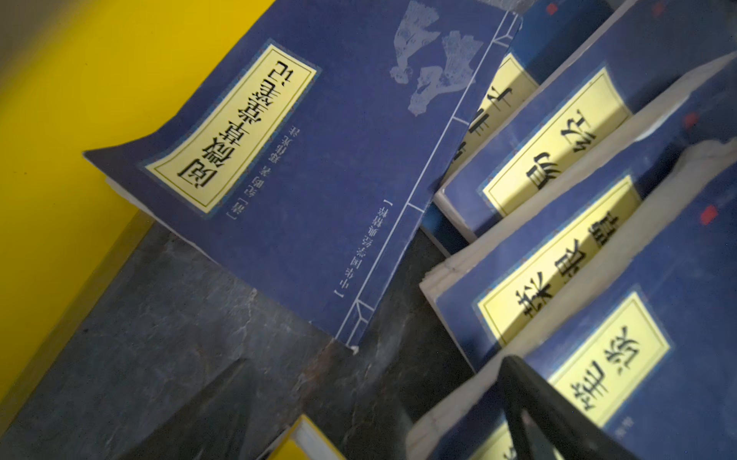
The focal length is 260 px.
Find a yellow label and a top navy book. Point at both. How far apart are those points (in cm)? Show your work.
Yellow label: pixel (200, 170), depth ≈ 12.2 cm
Top navy book: pixel (295, 165), depth ≈ 12.9 cm
Offset across the image ≈ 4.3 cm
Depth offset = 12.9 − 12.2 = 0.7 cm
Total distance = √(offset across the image² + depth offset²) = √(4.3² + 0.7²) = 4.4 cm
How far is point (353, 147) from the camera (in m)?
0.131
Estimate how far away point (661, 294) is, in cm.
9.9
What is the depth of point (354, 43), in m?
0.144
